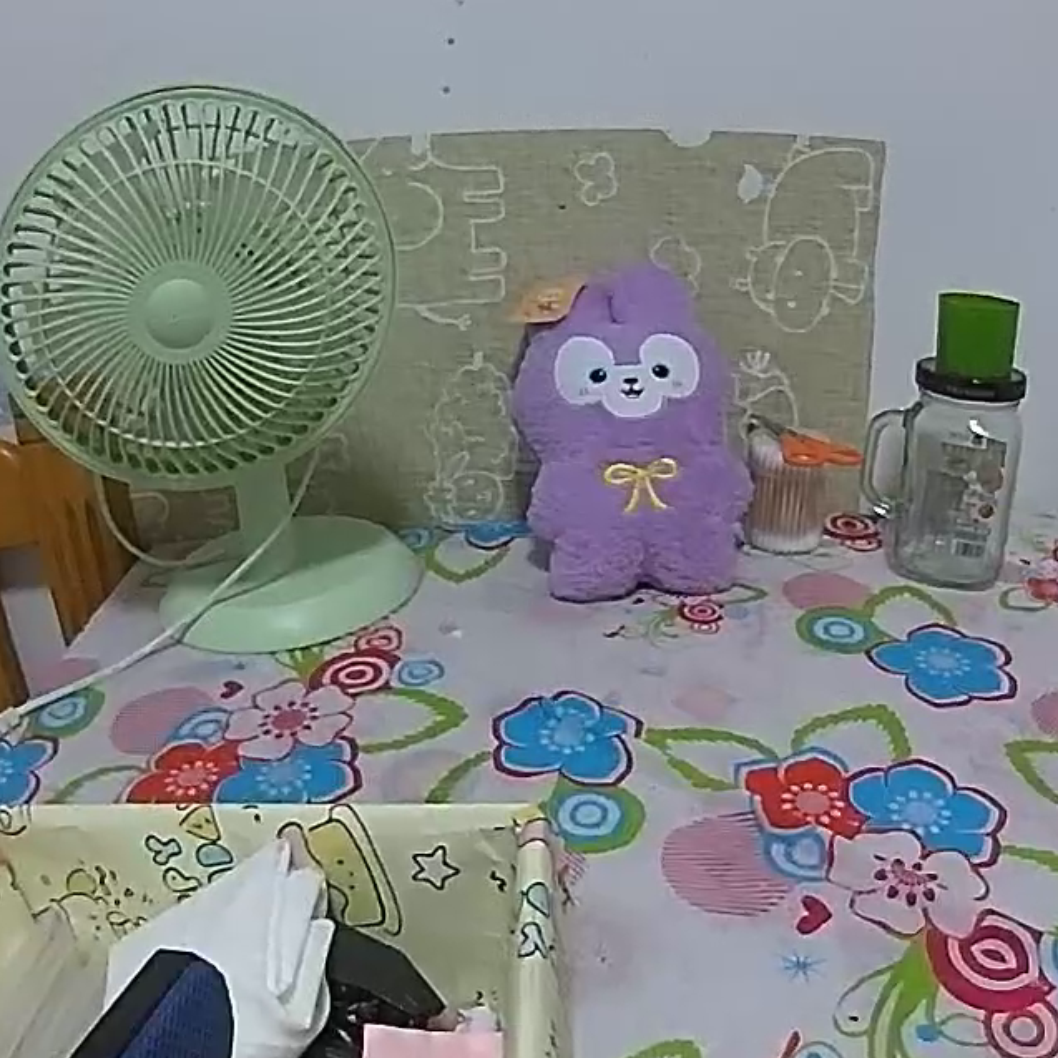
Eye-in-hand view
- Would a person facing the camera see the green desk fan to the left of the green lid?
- no
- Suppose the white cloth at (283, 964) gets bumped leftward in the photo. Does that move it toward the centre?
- no
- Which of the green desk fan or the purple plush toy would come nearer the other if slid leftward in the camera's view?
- the purple plush toy
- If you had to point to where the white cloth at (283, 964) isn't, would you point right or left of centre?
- right
